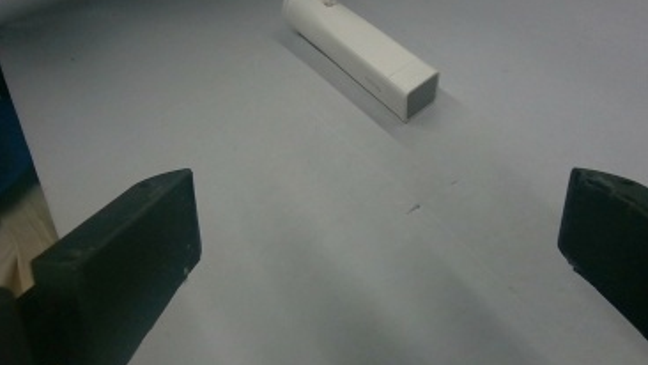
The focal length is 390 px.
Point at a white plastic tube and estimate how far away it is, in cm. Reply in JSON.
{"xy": [393, 75], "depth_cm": 15.8}
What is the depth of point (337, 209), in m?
0.151
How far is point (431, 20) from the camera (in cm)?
20.4
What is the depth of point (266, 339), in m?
0.129
